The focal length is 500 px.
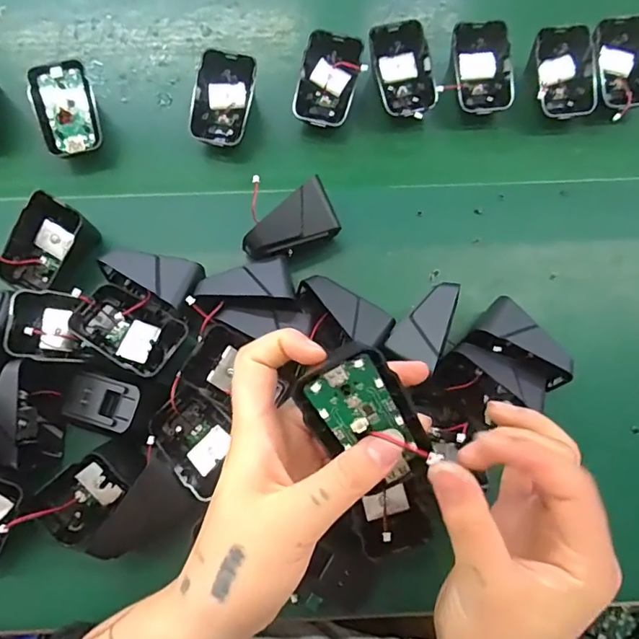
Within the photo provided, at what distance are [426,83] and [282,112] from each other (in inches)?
4.68

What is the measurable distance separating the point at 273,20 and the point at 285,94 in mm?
80

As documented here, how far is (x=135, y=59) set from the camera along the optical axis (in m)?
0.430

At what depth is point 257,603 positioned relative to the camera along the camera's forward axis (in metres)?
0.203

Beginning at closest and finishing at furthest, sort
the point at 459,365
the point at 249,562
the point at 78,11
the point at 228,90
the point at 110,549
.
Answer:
the point at 249,562 → the point at 110,549 → the point at 459,365 → the point at 228,90 → the point at 78,11

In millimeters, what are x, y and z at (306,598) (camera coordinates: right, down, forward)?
(-9, 178, 320)

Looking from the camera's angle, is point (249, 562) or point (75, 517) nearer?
point (249, 562)

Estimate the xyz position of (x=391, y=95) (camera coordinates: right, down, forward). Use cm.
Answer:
(5.8, -18.0, 40.3)

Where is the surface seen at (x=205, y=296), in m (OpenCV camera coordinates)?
(-0.074, -0.015, 0.324)

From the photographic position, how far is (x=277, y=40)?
1.435ft

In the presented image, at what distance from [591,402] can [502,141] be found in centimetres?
21.3

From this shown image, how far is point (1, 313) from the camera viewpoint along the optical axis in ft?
1.103

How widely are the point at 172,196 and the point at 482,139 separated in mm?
254

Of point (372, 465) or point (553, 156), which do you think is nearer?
point (372, 465)

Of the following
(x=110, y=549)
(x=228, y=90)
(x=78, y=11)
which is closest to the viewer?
(x=110, y=549)

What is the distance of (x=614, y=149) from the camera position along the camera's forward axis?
0.407 meters

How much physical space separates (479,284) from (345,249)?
0.103 metres

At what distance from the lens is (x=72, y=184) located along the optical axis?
0.404m

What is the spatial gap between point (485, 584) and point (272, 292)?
198mm

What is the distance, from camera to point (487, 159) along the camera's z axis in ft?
1.312

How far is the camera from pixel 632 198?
0.386m

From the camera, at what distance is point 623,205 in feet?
1.263

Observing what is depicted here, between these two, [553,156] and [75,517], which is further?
[553,156]
